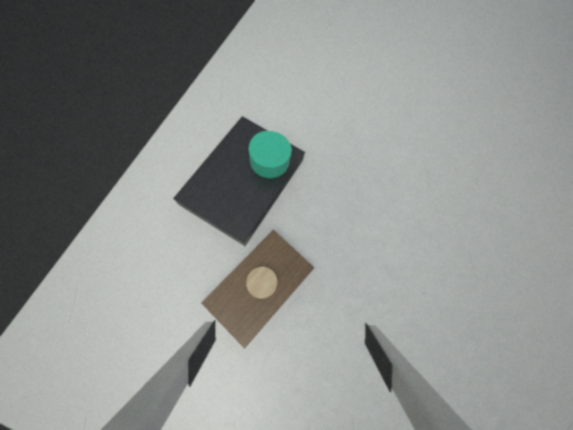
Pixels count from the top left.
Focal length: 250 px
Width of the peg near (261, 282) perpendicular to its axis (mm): 33 mm
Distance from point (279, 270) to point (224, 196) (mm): 108 mm
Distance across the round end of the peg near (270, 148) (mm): 49 mm
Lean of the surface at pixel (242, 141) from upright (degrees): 90°
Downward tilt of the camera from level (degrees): 71°
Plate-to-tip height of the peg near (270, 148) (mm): 26 mm
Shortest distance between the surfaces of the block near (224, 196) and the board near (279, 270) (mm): 11 mm
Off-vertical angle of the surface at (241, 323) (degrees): 90°
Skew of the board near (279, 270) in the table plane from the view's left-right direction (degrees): 47°
